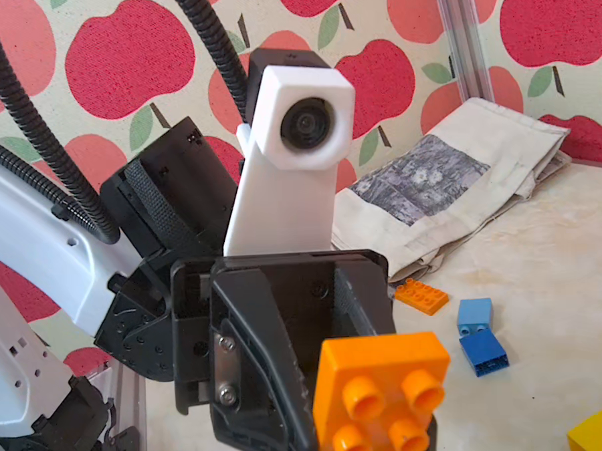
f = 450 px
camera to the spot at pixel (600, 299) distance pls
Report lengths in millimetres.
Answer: 459 mm.
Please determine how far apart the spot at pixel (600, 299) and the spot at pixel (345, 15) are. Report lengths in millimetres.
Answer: 549 mm.
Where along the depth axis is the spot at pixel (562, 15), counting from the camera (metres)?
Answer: 0.656 m.
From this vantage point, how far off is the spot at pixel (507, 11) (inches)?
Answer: 28.8 in.
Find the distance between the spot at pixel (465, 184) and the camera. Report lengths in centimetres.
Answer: 68.7 cm.
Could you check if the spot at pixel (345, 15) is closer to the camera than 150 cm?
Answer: Yes.
